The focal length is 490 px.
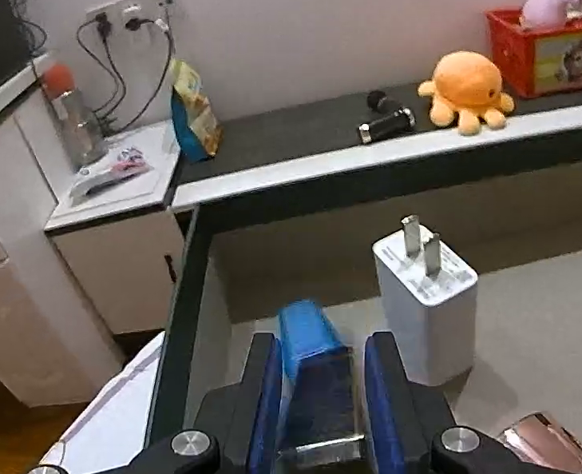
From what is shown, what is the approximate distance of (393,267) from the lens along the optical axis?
165 mm

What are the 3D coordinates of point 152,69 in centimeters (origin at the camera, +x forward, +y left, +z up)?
(111.7, 34.0, 40.2)

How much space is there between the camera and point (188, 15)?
3.468 feet

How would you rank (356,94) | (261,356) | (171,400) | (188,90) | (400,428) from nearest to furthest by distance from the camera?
(400,428) < (261,356) < (171,400) < (188,90) < (356,94)

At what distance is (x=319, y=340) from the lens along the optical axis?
0.186 metres

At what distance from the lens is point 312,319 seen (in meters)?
0.198

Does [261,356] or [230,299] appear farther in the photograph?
[230,299]

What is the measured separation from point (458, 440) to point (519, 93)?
109.2 cm

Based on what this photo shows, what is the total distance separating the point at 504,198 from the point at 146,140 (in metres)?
1.038

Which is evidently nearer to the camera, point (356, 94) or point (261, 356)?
point (261, 356)

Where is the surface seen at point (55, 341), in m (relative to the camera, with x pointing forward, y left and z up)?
(0.955, 0.507, -0.226)

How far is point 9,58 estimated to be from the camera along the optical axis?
3.080 feet

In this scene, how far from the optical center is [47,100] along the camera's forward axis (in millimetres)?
1028

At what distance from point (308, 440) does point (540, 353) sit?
120mm

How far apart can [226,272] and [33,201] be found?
0.883 metres

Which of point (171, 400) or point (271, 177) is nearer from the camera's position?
point (171, 400)

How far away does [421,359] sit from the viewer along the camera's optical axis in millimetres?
169

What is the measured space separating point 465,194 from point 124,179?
2.988 feet

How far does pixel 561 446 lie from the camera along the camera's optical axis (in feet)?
0.356

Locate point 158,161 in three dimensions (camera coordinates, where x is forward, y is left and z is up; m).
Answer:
(1.033, 0.289, 0.163)

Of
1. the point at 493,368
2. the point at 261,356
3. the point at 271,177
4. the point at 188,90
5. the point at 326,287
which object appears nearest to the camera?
the point at 261,356

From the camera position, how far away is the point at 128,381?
8.60 inches

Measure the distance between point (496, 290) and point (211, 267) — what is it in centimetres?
12.7
